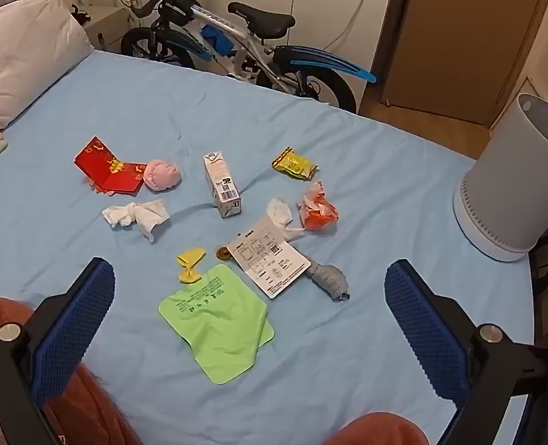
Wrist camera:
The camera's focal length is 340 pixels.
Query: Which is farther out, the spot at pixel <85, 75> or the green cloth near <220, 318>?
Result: The spot at pixel <85, 75>
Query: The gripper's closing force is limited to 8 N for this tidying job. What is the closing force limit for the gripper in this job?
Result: The closing force limit is 8 N.
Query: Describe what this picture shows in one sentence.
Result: Two dark gripper fingers reach over a light blue sheet scattered with small items, including a green bag or cloth, a small box, a red envelope, a yellow wrapper and crumpled tissue, with a grey bin to the right and a bicycle behind.
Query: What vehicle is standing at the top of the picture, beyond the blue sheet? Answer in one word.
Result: Bicycle
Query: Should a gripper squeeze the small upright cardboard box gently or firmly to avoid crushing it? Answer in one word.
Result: Gently
